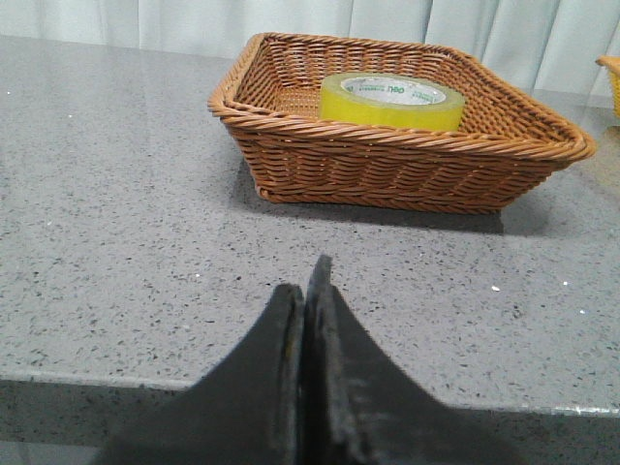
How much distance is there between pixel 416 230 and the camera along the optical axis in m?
0.306

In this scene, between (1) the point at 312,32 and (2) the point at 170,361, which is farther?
(1) the point at 312,32

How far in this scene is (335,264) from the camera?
0.261 m

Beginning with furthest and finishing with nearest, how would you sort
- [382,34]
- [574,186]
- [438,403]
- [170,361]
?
[382,34]
[574,186]
[170,361]
[438,403]

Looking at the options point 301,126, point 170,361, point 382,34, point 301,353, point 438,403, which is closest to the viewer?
point 438,403

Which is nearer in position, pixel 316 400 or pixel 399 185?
pixel 316 400

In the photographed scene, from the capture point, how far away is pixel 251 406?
0.212ft

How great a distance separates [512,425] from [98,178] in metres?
0.287

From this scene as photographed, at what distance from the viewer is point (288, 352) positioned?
89mm

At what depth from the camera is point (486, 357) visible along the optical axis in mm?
211

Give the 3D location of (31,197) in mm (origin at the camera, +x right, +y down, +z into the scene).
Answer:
(-174, -9, 298)

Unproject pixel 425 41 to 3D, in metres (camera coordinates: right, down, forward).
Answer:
(0.175, -0.258, 0.726)

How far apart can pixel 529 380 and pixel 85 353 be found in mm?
183

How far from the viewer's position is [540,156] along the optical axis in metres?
0.272

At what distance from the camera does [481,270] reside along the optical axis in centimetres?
27.1

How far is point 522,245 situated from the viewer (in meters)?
0.302

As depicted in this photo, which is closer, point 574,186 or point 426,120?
point 426,120

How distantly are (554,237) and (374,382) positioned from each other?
0.285 metres

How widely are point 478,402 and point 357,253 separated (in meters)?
0.107

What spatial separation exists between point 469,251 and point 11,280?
0.246 meters

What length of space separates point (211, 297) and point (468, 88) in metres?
0.358

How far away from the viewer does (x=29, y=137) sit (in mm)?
382

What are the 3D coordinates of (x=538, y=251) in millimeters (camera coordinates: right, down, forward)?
(141, 25, 297)
